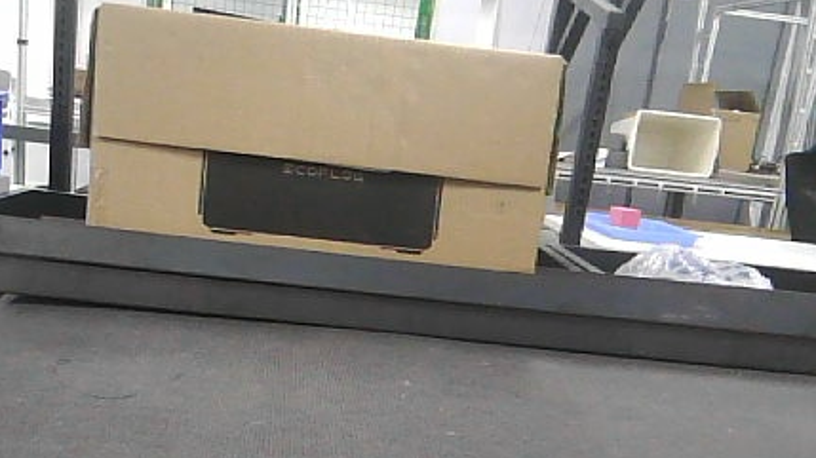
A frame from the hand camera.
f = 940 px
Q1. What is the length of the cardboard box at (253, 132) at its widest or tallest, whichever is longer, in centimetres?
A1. That's around 46 cm.

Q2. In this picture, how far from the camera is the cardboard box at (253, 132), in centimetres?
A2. The camera is 92 cm from the cardboard box at (253, 132).

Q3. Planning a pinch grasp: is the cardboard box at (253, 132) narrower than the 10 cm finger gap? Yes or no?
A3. No

